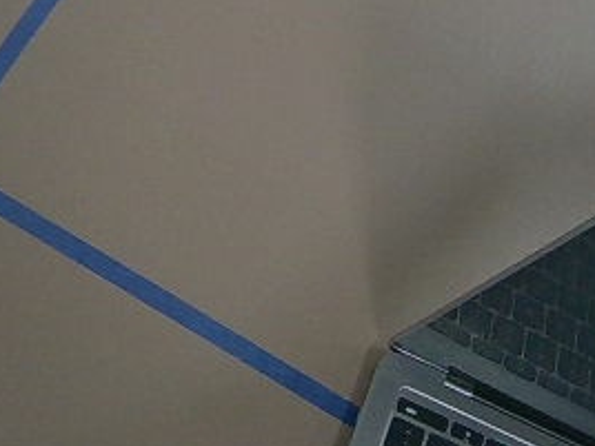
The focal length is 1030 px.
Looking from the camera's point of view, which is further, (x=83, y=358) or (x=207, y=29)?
(x=207, y=29)

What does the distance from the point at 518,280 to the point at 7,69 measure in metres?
0.256

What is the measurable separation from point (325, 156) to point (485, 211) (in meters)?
0.090

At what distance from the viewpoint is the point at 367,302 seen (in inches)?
20.23

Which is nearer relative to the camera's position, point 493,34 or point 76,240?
point 76,240

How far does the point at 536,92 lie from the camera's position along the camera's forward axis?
564 millimetres

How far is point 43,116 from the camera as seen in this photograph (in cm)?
48.7

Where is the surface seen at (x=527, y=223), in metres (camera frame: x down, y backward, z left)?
(0.000, -0.547, -0.120)

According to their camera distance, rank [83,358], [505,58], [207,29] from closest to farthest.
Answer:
[83,358] → [207,29] → [505,58]

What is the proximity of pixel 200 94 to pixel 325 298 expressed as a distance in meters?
0.118

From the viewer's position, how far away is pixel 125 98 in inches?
19.67

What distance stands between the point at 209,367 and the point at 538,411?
0.534ft

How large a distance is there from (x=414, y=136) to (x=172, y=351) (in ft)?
0.551

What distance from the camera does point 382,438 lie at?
1.625 ft

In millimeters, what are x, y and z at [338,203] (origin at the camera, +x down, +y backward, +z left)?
(-10, -520, -21)

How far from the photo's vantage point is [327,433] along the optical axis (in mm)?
495

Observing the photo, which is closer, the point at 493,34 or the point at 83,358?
the point at 83,358

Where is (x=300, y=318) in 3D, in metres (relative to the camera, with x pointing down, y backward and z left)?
(0.046, -0.503, -0.001)

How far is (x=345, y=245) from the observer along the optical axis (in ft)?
1.695

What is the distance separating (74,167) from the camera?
1.595 ft

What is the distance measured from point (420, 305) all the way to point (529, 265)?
13.0cm

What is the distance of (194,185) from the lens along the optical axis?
0.501 m

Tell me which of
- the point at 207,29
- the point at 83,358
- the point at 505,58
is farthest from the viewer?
the point at 505,58
